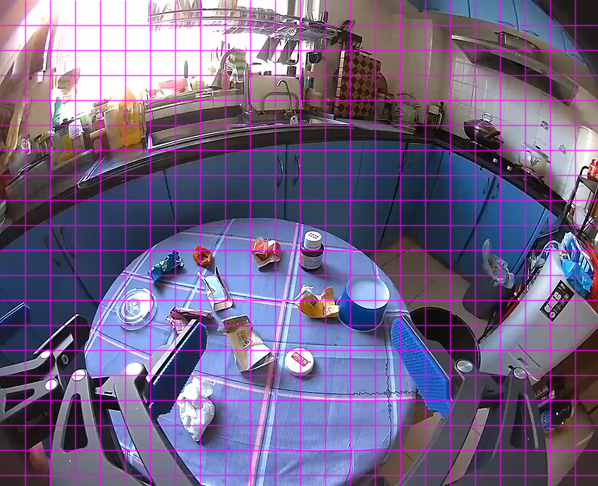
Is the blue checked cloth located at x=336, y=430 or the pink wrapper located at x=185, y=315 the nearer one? blue checked cloth
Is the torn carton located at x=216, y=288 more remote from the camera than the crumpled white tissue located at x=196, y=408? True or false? true
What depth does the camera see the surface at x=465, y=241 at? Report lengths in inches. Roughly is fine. 47
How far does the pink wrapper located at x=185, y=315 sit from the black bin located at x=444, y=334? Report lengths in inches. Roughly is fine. 22
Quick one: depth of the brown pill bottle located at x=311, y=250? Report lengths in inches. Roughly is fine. 16
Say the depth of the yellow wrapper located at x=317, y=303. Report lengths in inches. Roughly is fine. 14
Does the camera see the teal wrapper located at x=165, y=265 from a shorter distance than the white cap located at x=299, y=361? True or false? false
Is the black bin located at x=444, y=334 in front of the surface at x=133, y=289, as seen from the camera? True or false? false
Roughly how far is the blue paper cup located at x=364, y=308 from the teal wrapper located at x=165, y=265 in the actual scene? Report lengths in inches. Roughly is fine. 14
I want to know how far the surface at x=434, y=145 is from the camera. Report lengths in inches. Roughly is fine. 45
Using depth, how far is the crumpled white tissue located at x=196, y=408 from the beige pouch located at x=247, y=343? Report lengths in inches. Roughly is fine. 5
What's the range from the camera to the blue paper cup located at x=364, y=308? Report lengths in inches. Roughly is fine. 12
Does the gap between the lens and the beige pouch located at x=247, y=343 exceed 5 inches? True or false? true
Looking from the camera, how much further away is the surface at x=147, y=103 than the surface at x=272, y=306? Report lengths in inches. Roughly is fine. 9
